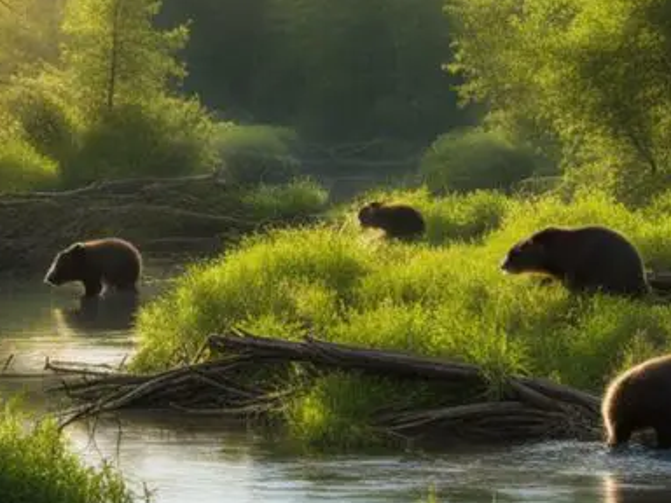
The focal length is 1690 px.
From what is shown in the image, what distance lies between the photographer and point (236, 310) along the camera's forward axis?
20695 mm

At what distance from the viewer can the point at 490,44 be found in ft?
209

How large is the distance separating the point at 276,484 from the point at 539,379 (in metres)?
3.20

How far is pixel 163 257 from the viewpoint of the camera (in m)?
36.7

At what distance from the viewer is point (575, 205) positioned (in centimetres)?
2879

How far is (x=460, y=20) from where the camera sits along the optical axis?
66.8 m

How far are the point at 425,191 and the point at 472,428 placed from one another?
21.8 metres

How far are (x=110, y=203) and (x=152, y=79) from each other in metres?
13.1

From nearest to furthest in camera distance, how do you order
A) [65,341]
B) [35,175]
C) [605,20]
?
1. [65,341]
2. [605,20]
3. [35,175]

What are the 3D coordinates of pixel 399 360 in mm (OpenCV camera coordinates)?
(614, 1050, 16274)

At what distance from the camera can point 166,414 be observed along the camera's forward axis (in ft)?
57.4

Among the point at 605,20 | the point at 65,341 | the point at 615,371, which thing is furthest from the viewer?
the point at 605,20

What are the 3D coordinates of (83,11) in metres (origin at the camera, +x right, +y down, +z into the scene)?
(-7.56, -7.19, 50.58)

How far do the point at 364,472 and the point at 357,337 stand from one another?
3.80 m

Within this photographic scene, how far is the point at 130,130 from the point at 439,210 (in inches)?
607

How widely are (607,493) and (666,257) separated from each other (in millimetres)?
10370

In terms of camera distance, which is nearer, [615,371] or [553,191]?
[615,371]

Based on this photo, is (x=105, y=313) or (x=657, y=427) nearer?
(x=657, y=427)

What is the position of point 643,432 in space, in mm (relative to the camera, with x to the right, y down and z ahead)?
(2798, 1640, 15354)

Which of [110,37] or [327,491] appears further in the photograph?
[110,37]

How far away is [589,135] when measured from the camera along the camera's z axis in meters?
35.5

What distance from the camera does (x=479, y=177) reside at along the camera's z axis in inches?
2323

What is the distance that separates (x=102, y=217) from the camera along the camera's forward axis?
37.4 m
